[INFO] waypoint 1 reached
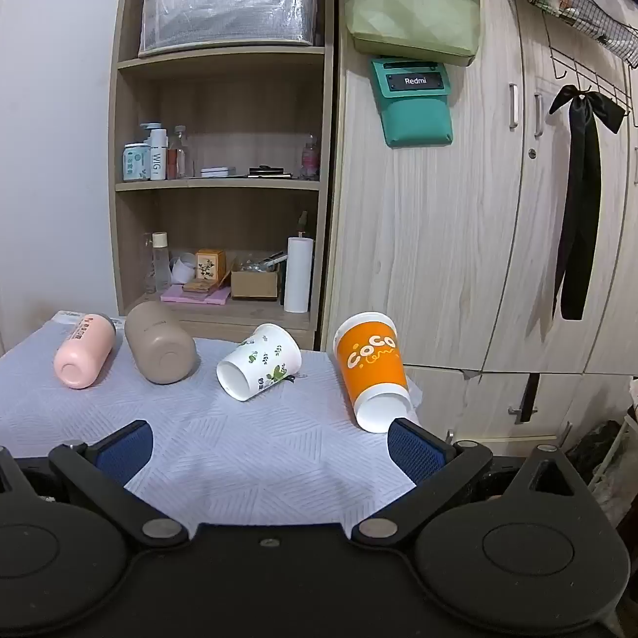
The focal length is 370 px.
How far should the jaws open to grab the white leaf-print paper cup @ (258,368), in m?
0.060 m
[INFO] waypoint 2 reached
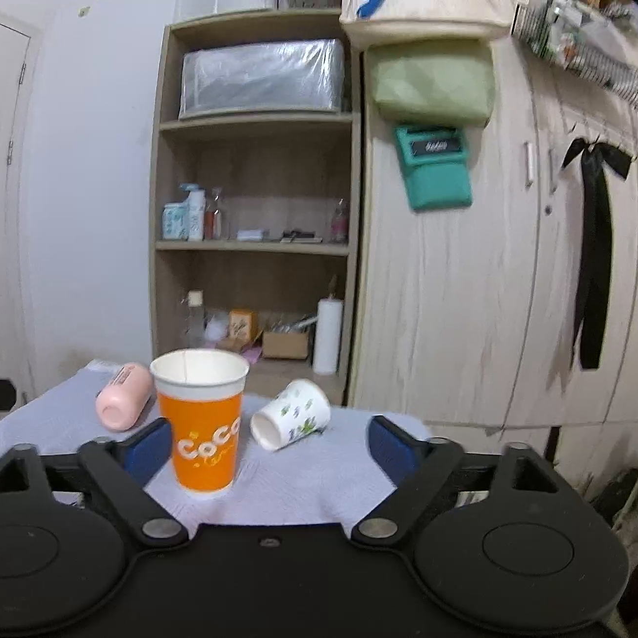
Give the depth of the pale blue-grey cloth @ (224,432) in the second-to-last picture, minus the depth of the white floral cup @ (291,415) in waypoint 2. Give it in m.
-0.062 m
